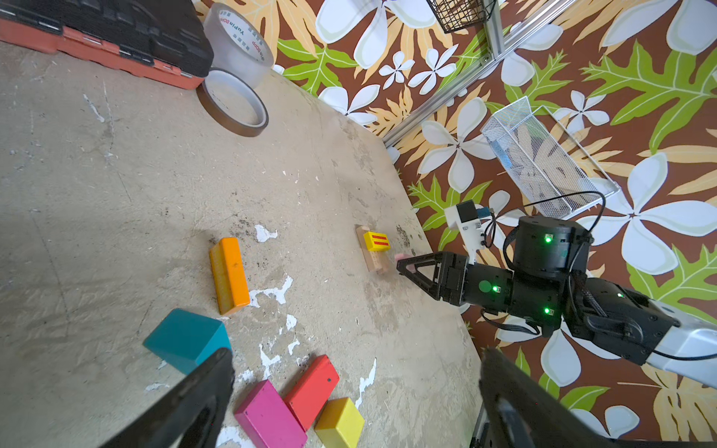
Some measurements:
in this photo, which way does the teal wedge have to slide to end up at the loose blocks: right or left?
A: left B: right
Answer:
B
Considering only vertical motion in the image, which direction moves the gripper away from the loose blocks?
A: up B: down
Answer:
A
